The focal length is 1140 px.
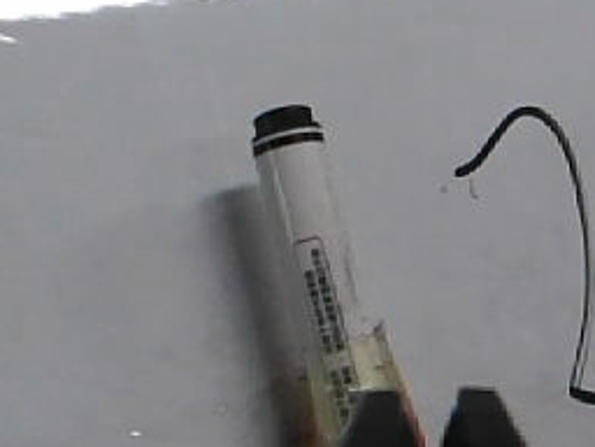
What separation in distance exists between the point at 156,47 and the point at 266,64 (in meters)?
0.026

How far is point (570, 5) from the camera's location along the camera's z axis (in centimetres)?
31.3

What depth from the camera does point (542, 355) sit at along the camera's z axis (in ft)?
0.917

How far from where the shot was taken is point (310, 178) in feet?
0.806

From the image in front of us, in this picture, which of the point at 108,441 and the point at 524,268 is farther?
the point at 524,268

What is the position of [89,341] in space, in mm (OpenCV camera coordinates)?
(-41, 23, 238)

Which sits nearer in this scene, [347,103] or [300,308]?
[300,308]

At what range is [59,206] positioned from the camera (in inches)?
9.55

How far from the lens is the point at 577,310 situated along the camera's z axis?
28.7cm

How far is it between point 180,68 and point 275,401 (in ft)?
0.251

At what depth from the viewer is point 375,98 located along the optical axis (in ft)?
0.915

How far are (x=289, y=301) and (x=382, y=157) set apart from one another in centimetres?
4.9

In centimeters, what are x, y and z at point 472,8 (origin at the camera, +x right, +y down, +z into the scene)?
(4.6, -5.7, 29.9)

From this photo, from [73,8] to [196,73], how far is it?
30 millimetres

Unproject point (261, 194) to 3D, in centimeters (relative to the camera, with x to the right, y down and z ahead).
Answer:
(-0.8, -0.6, 25.7)

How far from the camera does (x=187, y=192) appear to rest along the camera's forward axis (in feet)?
0.832

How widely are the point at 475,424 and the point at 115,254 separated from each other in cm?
15.1

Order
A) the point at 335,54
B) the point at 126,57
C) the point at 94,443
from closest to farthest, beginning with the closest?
the point at 94,443, the point at 126,57, the point at 335,54

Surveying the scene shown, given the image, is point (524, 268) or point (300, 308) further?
point (524, 268)

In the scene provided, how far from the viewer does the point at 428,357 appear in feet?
0.875

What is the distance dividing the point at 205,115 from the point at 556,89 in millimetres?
100

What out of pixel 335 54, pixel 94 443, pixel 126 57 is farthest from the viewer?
pixel 335 54

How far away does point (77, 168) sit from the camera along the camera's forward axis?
0.246 metres
